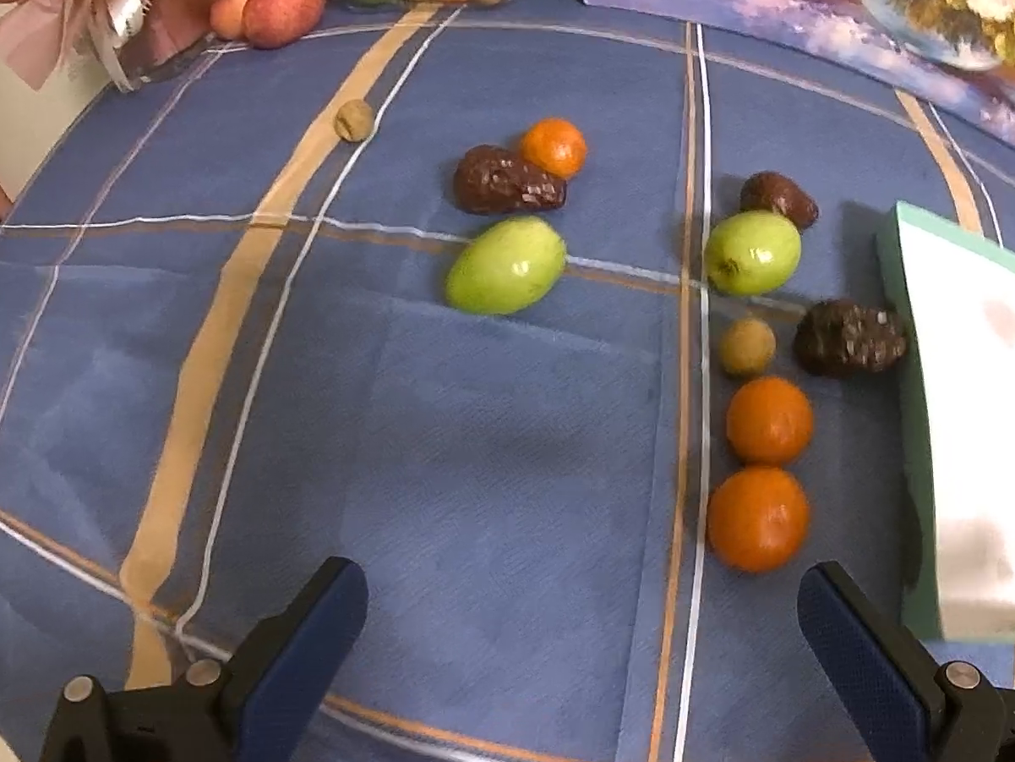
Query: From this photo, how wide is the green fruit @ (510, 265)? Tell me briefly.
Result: Width-wise, the green fruit @ (510, 265) comes in at 4.9 centimeters.
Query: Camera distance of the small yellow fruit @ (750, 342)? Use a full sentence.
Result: The distance from the camera to the small yellow fruit @ (750, 342) is 20.4 centimeters.
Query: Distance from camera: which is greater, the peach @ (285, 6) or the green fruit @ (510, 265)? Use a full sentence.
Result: Of the peach @ (285, 6) and the green fruit @ (510, 265), the one farther from the camera is the peach.
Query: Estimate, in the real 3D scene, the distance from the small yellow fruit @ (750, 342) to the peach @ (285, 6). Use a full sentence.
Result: Going straight from the small yellow fruit @ (750, 342) to the peach @ (285, 6) covers 44.0 centimeters.
